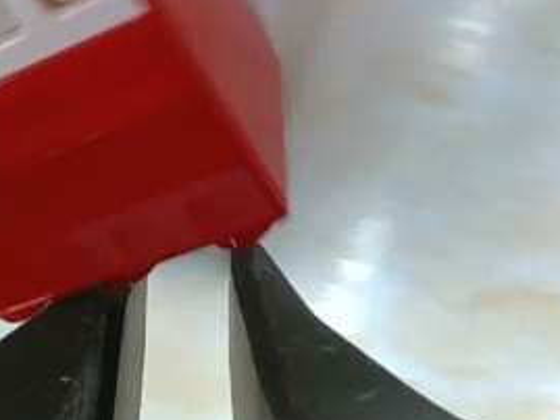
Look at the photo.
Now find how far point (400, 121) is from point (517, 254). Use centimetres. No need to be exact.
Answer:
4 centimetres
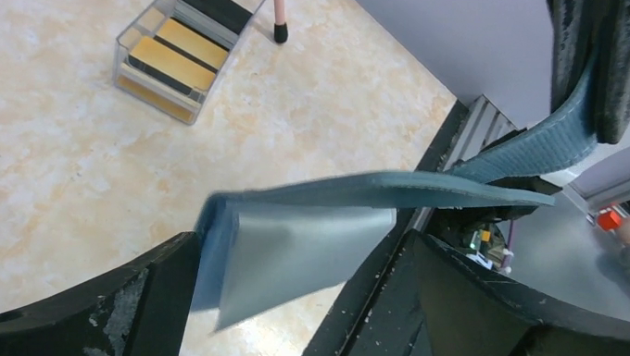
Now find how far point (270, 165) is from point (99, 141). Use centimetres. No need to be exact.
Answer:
18 centimetres
